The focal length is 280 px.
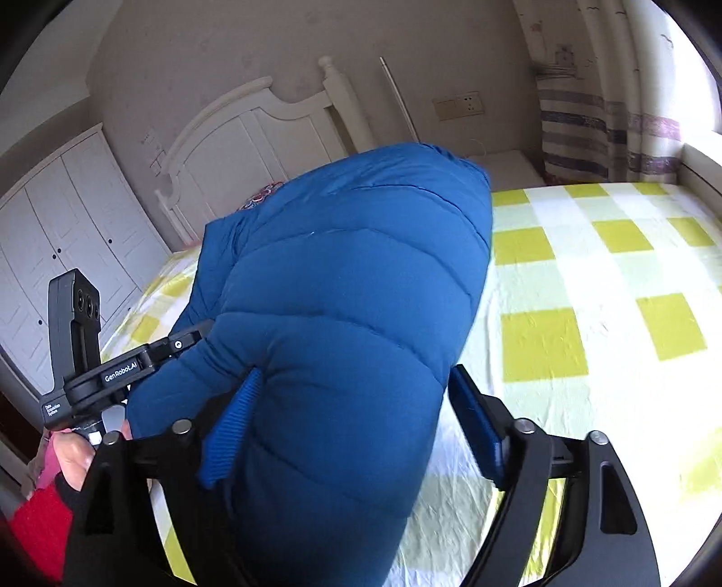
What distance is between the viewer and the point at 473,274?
142mm

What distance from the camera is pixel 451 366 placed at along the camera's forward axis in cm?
11.3

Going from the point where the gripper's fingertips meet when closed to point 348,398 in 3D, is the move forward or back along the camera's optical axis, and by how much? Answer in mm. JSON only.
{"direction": "back", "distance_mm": 42}

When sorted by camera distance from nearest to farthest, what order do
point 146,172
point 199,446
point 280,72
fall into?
point 199,446
point 280,72
point 146,172

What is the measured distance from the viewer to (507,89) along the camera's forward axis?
649 mm

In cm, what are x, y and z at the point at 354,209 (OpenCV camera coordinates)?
(-0.5, -4.8, 14.7)

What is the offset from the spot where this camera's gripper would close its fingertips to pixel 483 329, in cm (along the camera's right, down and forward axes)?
(8.0, -1.5, 4.8)

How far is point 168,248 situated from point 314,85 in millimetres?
1768

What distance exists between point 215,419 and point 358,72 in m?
1.088

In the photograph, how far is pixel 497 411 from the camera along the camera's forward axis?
8.1cm

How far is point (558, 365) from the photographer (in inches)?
5.30

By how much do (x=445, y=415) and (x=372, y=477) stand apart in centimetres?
8.1

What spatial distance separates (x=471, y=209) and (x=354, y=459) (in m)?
0.162

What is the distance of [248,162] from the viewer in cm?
110.5

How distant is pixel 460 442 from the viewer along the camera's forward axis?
12.6cm

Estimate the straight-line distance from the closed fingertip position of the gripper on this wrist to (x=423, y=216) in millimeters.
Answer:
87

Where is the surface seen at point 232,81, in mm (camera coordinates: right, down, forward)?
(-587, -966, 849)

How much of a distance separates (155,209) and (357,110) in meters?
1.698

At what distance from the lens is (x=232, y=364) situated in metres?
0.117

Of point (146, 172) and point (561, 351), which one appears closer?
point (561, 351)

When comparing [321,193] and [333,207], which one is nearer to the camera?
[333,207]

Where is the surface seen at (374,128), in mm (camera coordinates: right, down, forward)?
(39, -633, 904)

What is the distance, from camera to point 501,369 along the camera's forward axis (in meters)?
0.151

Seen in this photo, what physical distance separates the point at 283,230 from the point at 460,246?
0.349ft

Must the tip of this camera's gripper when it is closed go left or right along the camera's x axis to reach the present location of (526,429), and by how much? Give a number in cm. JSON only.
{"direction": "right", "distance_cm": 4.9}

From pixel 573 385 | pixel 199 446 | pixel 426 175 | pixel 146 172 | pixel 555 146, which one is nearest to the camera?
pixel 199 446

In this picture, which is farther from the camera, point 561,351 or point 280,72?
point 280,72
